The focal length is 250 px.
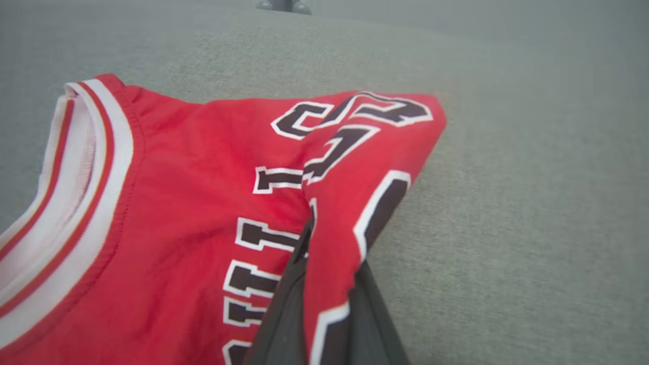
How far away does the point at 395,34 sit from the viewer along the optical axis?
9.48 inches

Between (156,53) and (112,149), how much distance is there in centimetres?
13.0

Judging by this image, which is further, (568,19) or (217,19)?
(568,19)

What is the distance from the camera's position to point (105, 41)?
0.745 ft

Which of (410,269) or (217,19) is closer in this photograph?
(410,269)

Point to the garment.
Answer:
[329,222]

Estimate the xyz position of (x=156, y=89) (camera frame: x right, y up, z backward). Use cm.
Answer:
(-12.8, 8.6, -18.8)

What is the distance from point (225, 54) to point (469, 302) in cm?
25.1

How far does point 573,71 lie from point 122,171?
359 mm

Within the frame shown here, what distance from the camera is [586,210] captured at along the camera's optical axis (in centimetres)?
14.6

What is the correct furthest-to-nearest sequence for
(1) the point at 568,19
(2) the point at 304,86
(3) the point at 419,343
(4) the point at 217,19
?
(1) the point at 568,19
(4) the point at 217,19
(2) the point at 304,86
(3) the point at 419,343

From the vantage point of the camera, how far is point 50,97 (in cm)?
18.7

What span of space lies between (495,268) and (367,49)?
20.1cm

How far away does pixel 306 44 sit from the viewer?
0.222m

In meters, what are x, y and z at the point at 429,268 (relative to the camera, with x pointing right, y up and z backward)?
(0.055, -0.034, -0.130)

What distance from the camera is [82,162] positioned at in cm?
13.3

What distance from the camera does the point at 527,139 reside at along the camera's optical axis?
0.170 metres

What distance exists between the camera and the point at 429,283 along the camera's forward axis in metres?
0.127
